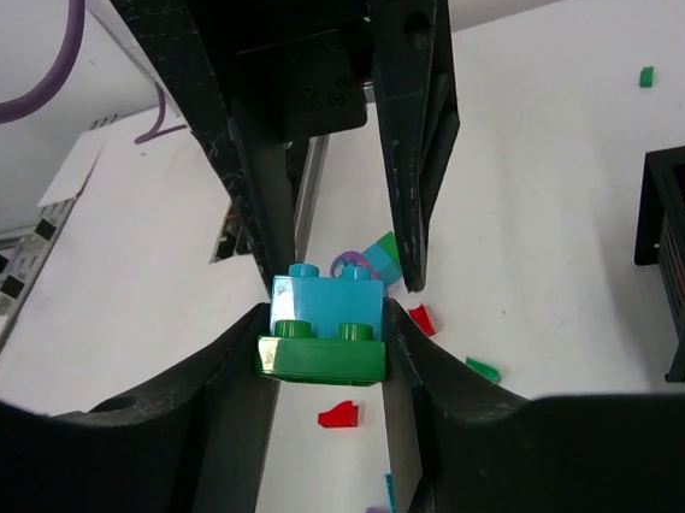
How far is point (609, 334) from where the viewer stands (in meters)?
0.38

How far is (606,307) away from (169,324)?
47.6cm

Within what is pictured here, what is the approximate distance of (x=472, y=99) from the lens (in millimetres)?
593

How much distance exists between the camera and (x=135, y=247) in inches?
27.90

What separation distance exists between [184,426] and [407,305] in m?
0.41

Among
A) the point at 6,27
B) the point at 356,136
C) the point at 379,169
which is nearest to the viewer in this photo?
the point at 379,169

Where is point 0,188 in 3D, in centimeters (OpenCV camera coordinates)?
(-92.8, -18.5, 127.8)

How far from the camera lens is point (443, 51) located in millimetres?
162

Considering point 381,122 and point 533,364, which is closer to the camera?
point 381,122

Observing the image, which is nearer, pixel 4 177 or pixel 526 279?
pixel 526 279

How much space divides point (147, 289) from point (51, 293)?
0.21 meters

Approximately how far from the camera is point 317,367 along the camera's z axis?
4.53 inches

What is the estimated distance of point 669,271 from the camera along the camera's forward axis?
329 mm

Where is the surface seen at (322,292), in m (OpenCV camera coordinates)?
(-0.006, 0.010, 0.136)

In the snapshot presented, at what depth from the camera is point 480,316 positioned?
0.43m

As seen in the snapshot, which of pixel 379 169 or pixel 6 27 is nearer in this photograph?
pixel 379 169

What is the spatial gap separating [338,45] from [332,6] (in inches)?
0.57

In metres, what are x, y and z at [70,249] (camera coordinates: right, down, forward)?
(-0.449, -0.011, 0.780)

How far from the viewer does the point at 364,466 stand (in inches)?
15.53

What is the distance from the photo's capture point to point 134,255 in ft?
2.29

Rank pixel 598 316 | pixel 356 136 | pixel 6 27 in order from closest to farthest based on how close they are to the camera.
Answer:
pixel 598 316 < pixel 356 136 < pixel 6 27

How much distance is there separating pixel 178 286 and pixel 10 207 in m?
1.04

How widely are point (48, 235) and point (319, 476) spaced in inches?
26.89
